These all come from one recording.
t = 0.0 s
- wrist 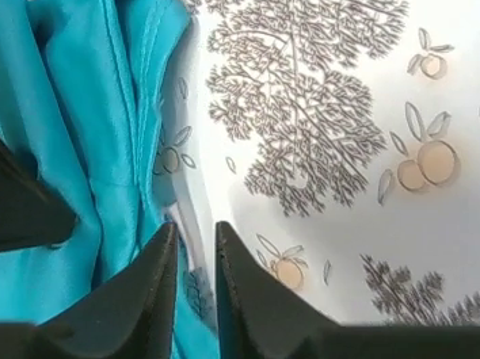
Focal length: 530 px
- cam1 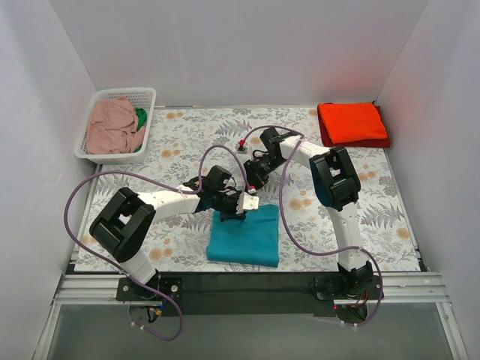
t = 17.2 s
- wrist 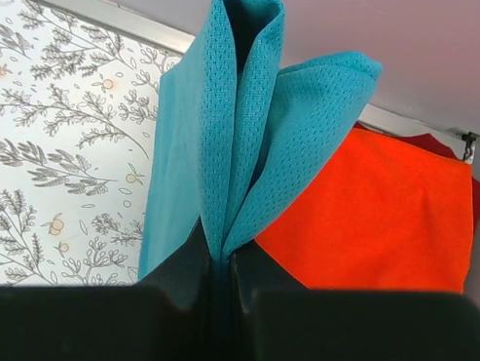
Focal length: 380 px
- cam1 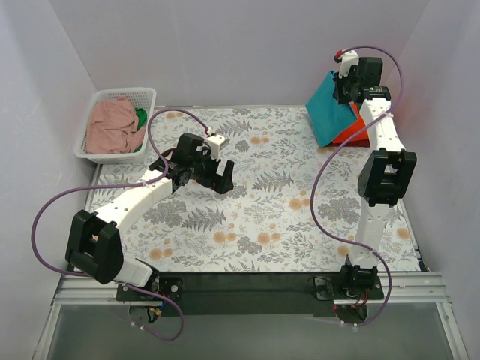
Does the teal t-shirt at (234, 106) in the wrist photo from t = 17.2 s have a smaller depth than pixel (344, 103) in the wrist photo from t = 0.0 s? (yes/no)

Yes.

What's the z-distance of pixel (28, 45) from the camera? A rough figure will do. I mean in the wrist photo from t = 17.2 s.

34 centimeters.

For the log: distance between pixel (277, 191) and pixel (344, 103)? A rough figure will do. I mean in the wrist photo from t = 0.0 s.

4 centimeters.

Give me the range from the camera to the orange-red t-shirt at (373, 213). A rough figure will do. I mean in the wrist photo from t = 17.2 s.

33 centimeters.

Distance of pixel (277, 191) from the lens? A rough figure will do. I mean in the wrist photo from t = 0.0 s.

17 centimeters.

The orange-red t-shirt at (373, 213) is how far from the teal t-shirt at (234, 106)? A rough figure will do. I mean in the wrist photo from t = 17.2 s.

26 centimeters.

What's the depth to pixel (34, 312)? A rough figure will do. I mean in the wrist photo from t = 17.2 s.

3 centimeters.

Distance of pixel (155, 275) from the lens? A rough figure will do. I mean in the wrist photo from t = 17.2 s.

8 centimeters.

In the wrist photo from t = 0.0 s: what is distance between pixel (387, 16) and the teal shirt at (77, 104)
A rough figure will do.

12 centimeters.

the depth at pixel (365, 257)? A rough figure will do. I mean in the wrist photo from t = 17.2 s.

32 centimeters.

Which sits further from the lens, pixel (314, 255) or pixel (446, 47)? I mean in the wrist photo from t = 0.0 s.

Pixel (314, 255).

